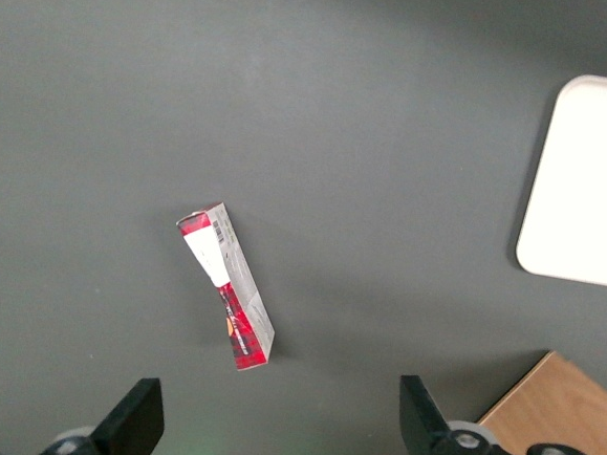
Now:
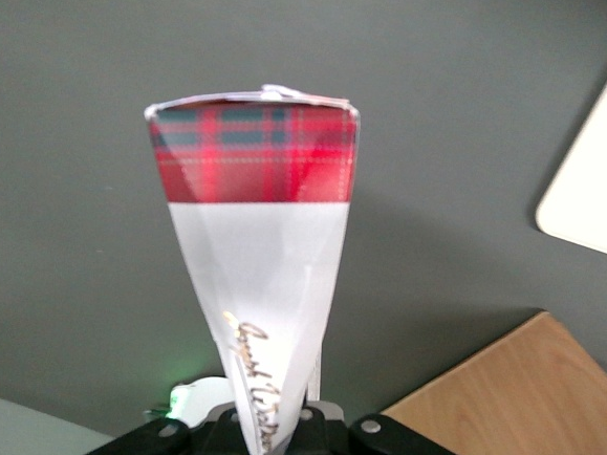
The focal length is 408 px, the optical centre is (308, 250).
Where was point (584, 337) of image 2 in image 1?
[599, 373]
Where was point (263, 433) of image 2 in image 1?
moved
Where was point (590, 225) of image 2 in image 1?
[572, 258]
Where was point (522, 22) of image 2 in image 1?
[459, 86]
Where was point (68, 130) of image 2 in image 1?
[54, 242]
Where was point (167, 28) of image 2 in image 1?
[139, 138]
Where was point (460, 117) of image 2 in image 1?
[422, 176]
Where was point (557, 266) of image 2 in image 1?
[551, 303]
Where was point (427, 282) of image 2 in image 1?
[424, 339]
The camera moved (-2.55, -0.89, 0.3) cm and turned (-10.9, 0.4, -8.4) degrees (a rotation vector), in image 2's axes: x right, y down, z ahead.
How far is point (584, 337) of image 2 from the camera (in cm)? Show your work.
Match in image 1: (599, 373)
Lens distortion: small
Corrected for the turn = (599, 373) rotated by (10.9, -0.4, 8.4) degrees = (567, 330)
Shift in x = 567 - 584 = -17 px
Pixels from centre = 567 - 308 = 259 px
Depth = (focal length * move right - pixels from centre * move ahead) / shift = (408 * (-2.55) - 259 * 0.3) / (-17) = (-1040.4 - 77.7) / (-17) = -1118.1 / (-17) = 65.8 cm
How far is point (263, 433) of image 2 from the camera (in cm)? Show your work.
Match in image 1: it moved, so can't triangulate
Estimated depth ≈ 10.1 cm
